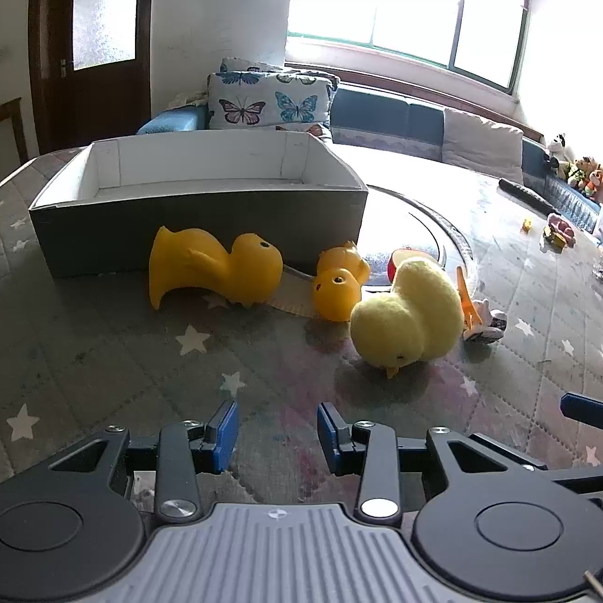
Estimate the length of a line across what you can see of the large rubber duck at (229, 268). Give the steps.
Real size ≈ 9.3 cm
Edge pixels: (148, 268), (283, 268)
Size in the image = 283 - 148 = 135 px
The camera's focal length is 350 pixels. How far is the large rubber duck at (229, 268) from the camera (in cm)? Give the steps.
Distance from the camera = focal length × real size / size in the image = 350 × 9.3 / 135 = 24.1 cm
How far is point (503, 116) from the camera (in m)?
1.872
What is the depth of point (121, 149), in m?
0.346
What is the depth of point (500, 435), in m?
0.187
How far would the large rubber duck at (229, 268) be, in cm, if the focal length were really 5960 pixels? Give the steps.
Distance from the camera = focal length × real size / size in the image = 5960 × 9.3 / 135 = 410.6 cm
